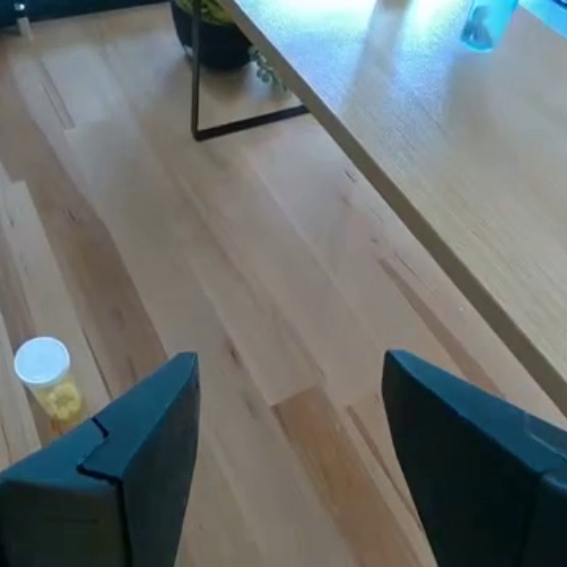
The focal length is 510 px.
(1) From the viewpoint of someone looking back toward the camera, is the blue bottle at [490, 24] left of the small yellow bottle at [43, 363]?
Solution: yes
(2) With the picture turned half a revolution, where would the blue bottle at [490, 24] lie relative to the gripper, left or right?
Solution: left
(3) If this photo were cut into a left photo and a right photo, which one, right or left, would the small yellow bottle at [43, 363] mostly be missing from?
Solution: right
